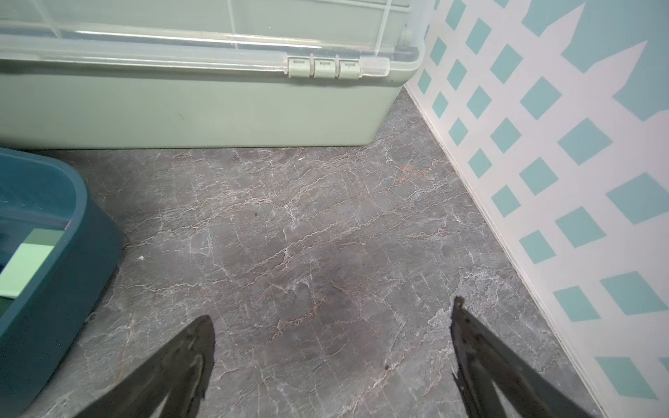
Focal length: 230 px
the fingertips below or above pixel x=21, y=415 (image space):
Above.
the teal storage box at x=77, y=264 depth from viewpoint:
0.151 m.
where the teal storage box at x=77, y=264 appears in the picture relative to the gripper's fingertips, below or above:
Above.
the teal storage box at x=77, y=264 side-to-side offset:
0.163 m to the left.
